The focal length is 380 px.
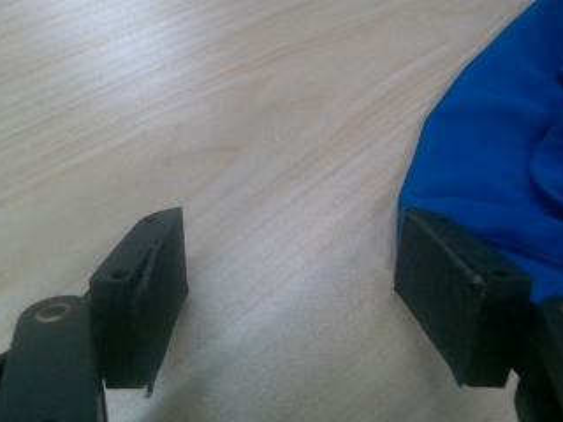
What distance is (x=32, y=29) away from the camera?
161 mm

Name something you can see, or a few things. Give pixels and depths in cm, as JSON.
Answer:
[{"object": "blue cloth", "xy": [532, 150], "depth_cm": 14.2}]

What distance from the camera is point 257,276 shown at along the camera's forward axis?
4.49 inches

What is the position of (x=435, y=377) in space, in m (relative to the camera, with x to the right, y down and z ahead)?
(0.041, 0.045, 0.105)

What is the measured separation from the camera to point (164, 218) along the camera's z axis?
89mm

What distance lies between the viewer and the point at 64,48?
156mm

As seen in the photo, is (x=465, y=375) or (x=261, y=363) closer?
(x=465, y=375)

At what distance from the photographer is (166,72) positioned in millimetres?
153

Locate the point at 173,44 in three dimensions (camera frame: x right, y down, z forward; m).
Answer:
(-0.047, -0.072, 0.162)

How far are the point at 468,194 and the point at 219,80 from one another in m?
0.102

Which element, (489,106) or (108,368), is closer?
(108,368)

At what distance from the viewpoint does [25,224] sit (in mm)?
115

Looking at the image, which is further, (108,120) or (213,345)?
(108,120)

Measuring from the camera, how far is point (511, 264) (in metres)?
0.072

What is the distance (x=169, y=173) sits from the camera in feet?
0.424

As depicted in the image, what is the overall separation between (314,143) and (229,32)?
7.1 centimetres

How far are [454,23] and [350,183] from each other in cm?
11.0

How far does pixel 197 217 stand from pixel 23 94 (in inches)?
3.55
